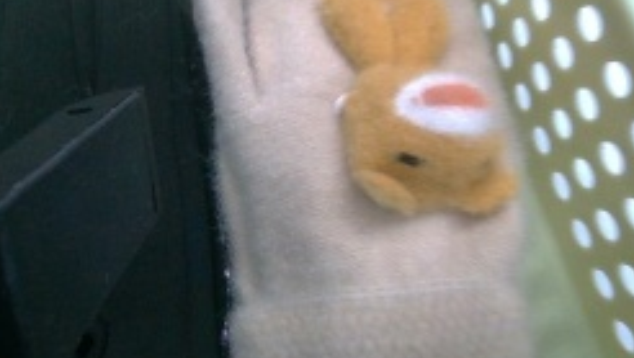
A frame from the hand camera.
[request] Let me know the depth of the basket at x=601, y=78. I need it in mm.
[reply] Close to 127 mm.
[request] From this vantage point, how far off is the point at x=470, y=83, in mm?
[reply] Somewhere near 131 mm.
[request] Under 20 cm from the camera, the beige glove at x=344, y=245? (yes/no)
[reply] Yes
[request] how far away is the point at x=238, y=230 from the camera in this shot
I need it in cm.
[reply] Roughly 14.9 cm from the viewpoint.
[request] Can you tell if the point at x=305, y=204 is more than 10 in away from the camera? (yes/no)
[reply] No
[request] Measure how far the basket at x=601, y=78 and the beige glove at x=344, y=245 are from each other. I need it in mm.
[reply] I'd say 74 mm.
